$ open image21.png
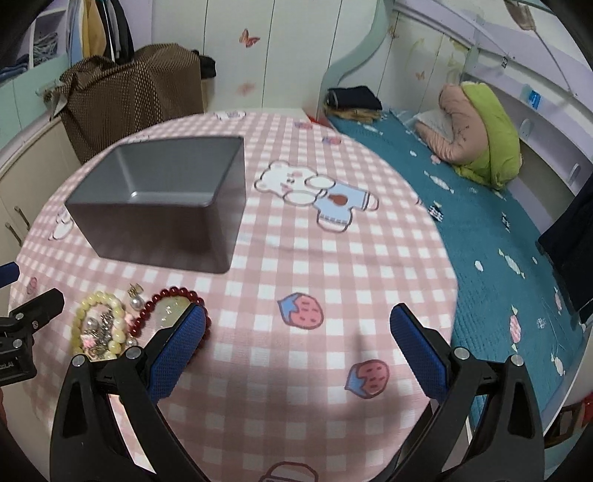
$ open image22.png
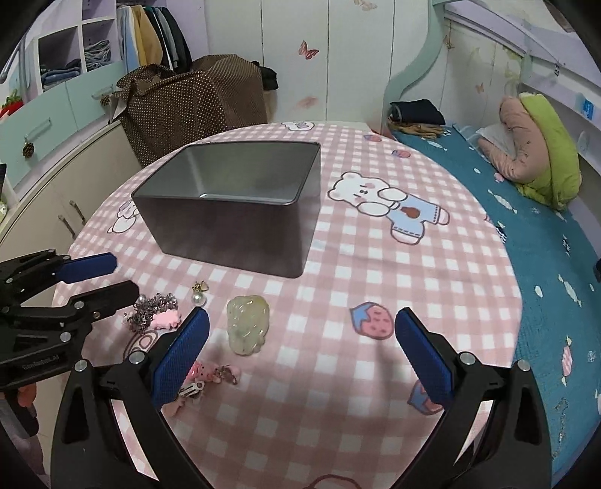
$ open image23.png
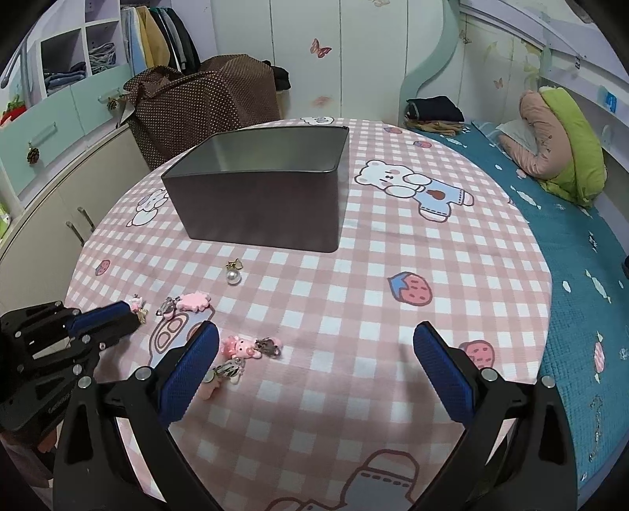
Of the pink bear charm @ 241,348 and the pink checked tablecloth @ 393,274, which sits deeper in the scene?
The more distant is the pink checked tablecloth.
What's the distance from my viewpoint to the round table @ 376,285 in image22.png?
The depth is 16.6 cm.
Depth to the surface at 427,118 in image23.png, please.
107.0 cm.
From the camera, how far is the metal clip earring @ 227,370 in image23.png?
Close to 12.5 cm.
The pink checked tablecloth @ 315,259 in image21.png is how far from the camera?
That's 18.6 cm.
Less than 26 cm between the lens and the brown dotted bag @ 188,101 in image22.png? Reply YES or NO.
NO
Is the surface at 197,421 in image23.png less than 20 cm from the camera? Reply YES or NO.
YES
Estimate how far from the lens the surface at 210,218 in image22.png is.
Depth: 14.6 cm.
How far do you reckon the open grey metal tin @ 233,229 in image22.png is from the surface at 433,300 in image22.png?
Straight line: 15.4 cm.
